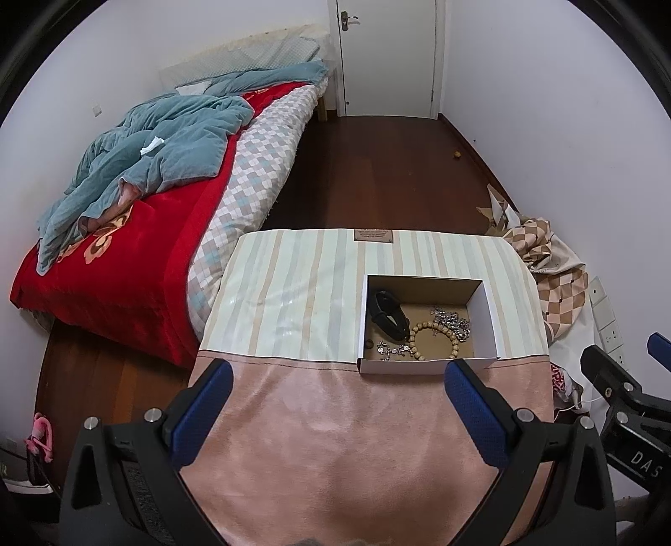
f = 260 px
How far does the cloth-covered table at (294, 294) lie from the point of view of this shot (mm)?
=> I'd estimate 414 millimetres.
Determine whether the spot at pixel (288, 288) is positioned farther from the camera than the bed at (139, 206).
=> Nope.
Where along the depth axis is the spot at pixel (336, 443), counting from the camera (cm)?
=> Roughly 28.4 centimetres.
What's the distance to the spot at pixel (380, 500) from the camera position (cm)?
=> Around 23.4 centimetres.
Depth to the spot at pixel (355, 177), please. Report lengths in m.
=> 1.339 metres from the camera.
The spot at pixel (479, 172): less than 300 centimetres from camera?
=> Yep.
